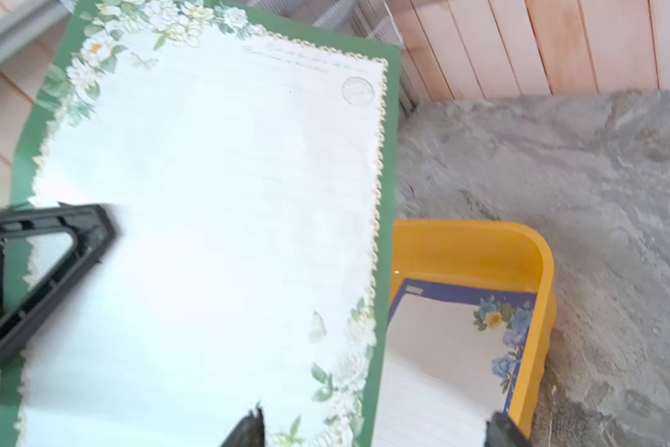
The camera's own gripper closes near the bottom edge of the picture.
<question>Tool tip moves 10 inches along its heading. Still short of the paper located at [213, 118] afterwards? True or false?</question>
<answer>false</answer>
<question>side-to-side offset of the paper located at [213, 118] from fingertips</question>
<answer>3.1 inches left</answer>
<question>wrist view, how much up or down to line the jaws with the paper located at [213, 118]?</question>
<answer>1.4 inches up</answer>
